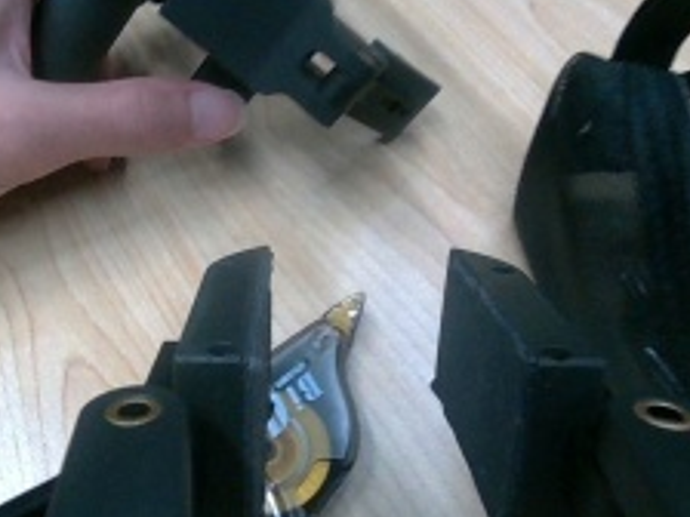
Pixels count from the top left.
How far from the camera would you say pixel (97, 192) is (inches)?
8.5
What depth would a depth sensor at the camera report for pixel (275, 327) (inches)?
7.6
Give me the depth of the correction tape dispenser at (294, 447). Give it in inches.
6.2
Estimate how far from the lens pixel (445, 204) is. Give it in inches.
8.9
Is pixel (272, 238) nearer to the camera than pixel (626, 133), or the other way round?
pixel (626, 133)
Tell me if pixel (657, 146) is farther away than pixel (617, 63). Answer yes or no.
No.
